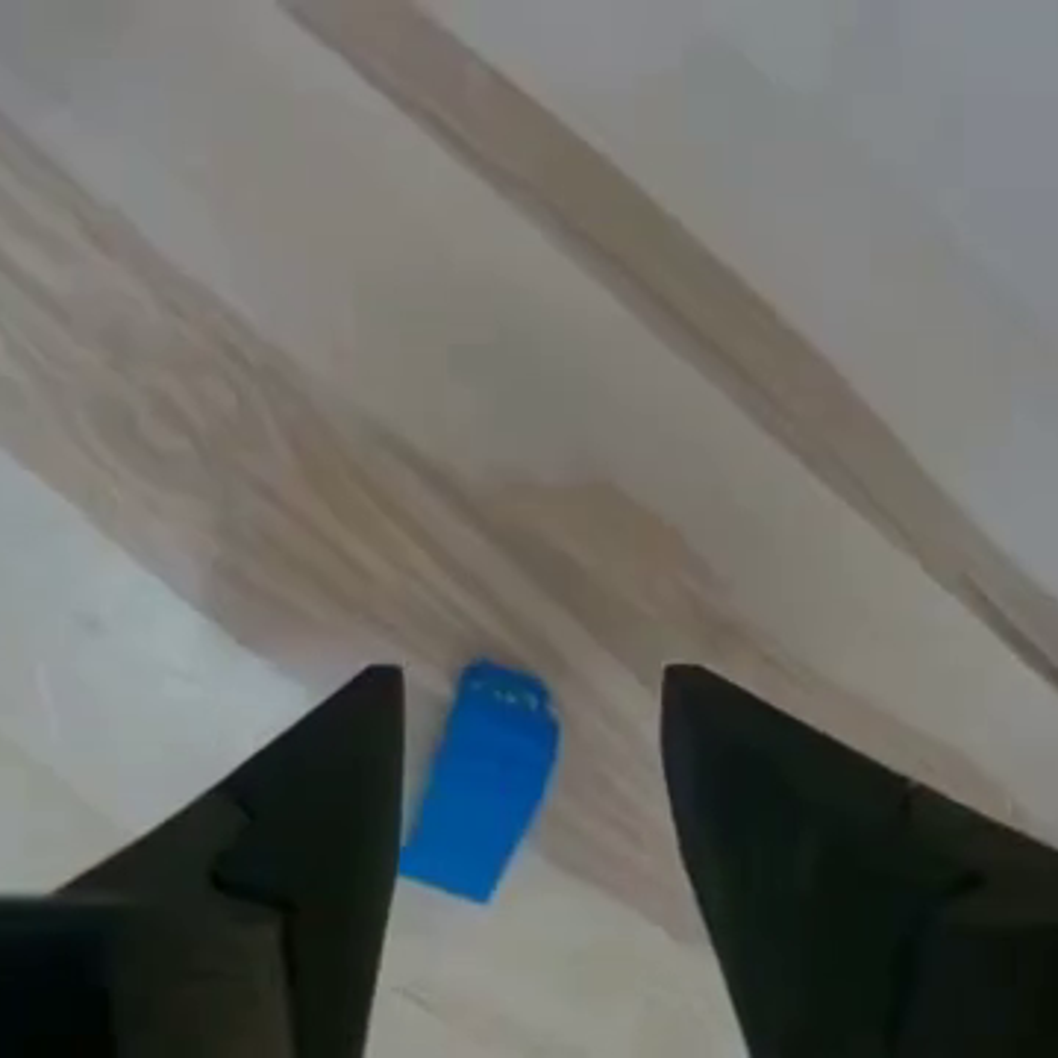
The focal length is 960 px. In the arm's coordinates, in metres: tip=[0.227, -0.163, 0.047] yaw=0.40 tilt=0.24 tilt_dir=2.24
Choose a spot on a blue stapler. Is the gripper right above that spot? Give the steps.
Blue stapler: at (477, 777)
Where the gripper would land: (533, 606)
Offset right in the picture ≈ -0.010 m
Offset up in the picture ≈ -0.025 m
Picture right, in the arm's axes = (cos(yaw), sin(yaw)) = (cos(0.40), sin(0.40)) = (0.921, 0.389)
Picture up, in the arm's axes = (-sin(yaw), cos(yaw)) = (-0.389, 0.921)
Move = offset right · picture right + offset up · picture up = -0.010 · (0.921, 0.389) + (-0.025) · (-0.389, 0.921) = (0.001, -0.027) m
New position = tip + move = (0.227, -0.163) + (0.001, -0.027) = (0.228, -0.190) m
Length of the move = √(0.001² + (-0.027)²) = 0.027 m
Lined up (within 0.02 m)? 0.027 ≥ 0.02, so no
